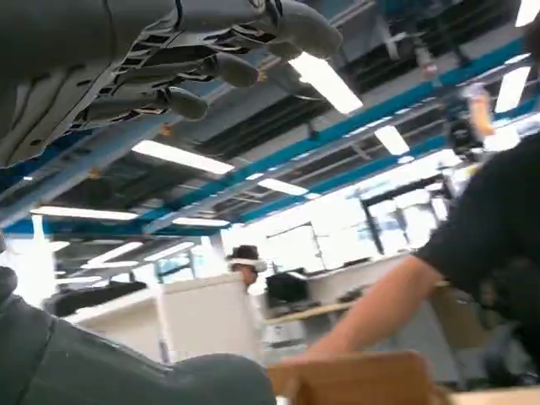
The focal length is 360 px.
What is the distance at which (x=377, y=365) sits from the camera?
0.252m

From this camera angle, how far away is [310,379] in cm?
27.3

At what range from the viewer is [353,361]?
0.260m

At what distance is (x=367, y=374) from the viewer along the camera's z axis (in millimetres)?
255

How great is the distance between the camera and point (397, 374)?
0.246 m

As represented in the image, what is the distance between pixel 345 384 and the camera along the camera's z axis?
0.856 feet

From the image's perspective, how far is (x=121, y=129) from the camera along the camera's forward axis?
9.955ft

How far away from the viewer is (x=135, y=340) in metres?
0.761
